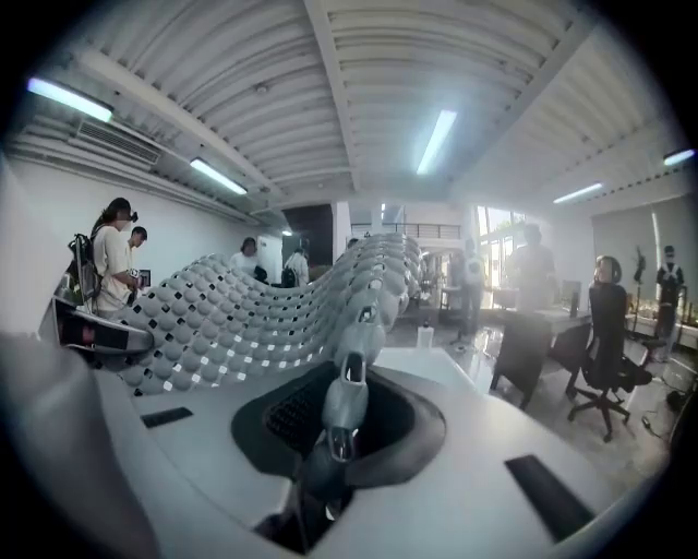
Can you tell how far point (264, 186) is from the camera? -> 2.47 m
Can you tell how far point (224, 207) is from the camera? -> 2.92 m
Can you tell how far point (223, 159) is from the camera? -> 1.83 m
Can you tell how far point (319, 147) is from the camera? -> 1.99 m
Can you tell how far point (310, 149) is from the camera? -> 2.00 m
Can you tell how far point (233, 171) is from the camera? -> 2.21 m
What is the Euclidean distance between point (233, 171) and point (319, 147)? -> 1.56 m
